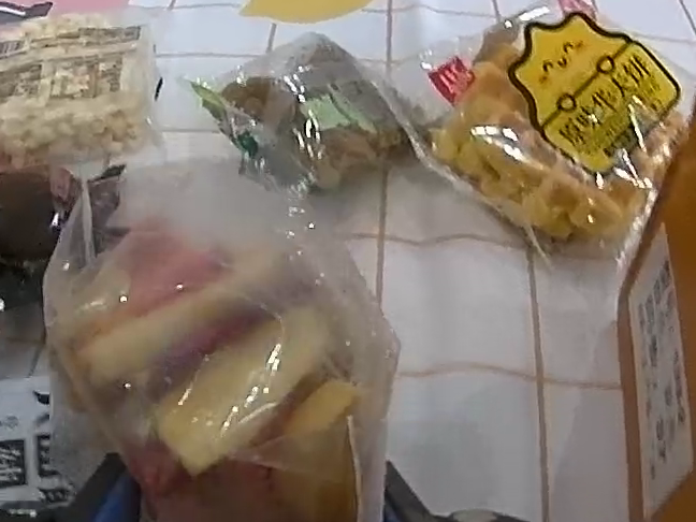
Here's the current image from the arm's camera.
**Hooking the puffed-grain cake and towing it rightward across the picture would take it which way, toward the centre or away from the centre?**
toward the centre

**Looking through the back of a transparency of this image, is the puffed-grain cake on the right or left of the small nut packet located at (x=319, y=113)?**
right

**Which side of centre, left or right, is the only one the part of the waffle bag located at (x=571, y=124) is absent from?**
left

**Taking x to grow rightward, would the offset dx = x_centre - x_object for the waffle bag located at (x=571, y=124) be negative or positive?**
negative

